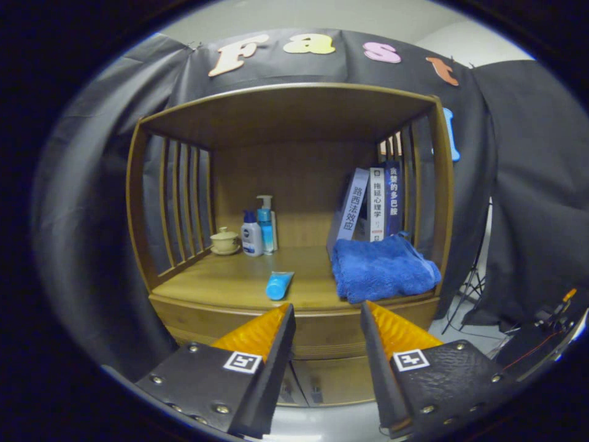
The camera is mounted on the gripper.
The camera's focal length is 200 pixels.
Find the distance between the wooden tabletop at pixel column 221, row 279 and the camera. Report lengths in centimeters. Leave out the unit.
39.3
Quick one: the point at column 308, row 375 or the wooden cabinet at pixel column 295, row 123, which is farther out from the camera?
wooden cabinet at pixel column 295, row 123
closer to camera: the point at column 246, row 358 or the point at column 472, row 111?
point at column 246, row 358
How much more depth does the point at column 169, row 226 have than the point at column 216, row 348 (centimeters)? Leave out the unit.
32.2
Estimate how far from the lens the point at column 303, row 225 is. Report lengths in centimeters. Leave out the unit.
61.1
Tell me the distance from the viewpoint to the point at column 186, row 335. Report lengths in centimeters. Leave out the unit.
29.2
